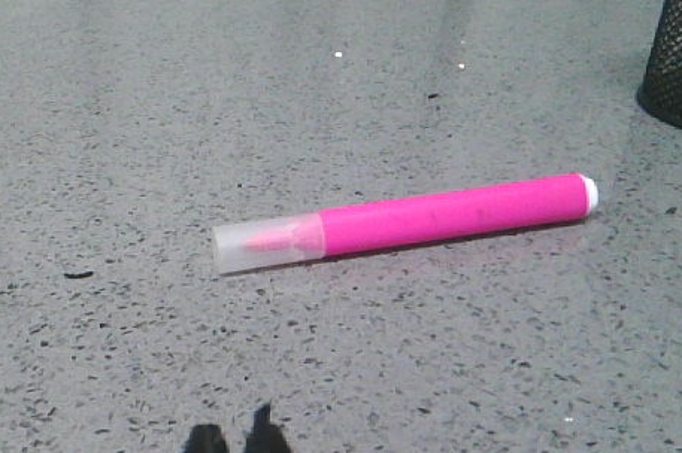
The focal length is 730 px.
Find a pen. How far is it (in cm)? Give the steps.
Position in the image: (414, 222)
Endpoints: (215, 251), (598, 193)
Apparent span = √((598 - 215)² + (251 - 193)²) = 387 px
True span ≈ 12.9 cm
Depth = focal length × true span / apparent span = 730 × 12.9 / 387 = 24.3 cm
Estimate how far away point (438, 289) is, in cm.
22.6
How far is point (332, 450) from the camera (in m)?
0.175
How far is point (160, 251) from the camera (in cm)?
25.0
